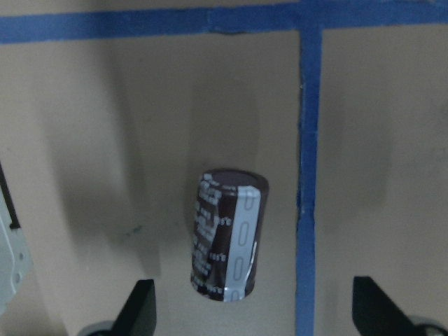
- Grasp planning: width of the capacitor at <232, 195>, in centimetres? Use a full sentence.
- The width of the capacitor at <232, 195> is 2.7 cm.
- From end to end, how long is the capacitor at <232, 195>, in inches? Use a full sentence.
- The overall length of the capacitor at <232, 195> works out to 2.3 in.
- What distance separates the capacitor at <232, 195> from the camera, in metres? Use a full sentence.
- In camera coordinates, the capacitor at <232, 195> has a depth of 0.124 m.
